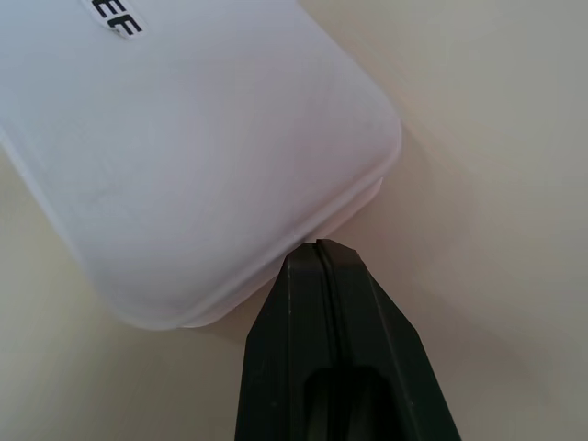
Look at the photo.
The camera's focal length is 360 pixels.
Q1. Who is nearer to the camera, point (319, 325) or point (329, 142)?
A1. point (319, 325)

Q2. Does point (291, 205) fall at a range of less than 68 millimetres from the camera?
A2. no

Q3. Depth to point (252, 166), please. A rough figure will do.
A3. around 87 millimetres

